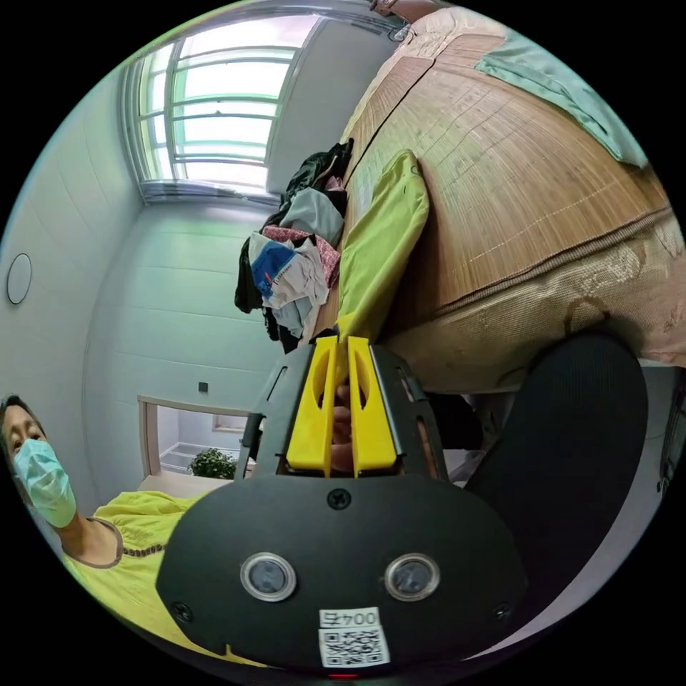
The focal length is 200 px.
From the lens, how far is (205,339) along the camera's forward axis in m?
1.915

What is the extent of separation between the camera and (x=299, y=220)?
0.768 metres

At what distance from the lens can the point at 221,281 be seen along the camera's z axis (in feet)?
6.787

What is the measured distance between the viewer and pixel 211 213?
2.059m

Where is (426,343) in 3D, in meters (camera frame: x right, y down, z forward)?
(0.111, -0.007, 0.261)

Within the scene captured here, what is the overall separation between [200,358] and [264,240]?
5.773 feet

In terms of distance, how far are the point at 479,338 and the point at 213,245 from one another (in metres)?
2.962

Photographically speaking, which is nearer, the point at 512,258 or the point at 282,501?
the point at 282,501

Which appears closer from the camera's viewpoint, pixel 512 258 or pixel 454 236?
pixel 512 258

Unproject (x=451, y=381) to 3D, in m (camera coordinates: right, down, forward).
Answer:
(0.171, 0.054, 0.293)

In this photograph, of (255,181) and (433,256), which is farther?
(255,181)

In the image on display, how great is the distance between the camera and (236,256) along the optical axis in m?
2.177

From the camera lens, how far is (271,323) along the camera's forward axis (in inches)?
46.68

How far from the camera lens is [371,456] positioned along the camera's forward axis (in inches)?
2.41

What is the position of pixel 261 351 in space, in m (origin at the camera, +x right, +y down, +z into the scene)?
(-0.957, 0.038, 2.151)

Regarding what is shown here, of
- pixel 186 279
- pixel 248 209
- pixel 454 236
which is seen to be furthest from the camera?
pixel 248 209

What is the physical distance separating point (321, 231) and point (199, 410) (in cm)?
213.7

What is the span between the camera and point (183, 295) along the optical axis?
6.092 feet

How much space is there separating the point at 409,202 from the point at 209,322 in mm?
2364

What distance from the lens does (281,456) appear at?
2.38 inches

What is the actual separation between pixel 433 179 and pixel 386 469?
39.6cm

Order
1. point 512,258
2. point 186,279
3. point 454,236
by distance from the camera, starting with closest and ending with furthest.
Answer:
point 512,258
point 454,236
point 186,279

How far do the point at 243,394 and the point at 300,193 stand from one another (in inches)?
78.02
